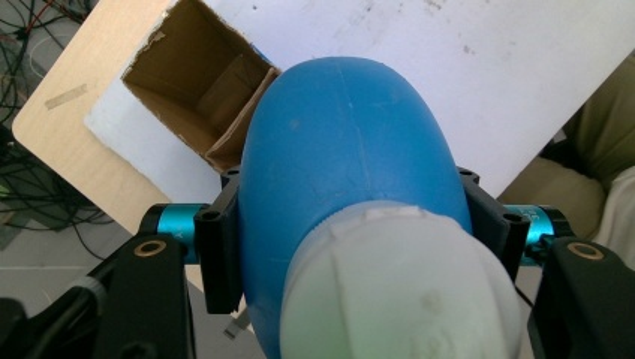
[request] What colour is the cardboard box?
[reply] The cardboard box is brown.
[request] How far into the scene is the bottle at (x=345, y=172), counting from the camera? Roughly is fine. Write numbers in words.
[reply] Seventy-nine millimetres.
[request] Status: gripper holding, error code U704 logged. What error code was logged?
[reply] U704
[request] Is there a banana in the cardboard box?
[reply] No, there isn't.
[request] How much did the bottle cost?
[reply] I can't tell the bottle's price from a photo.
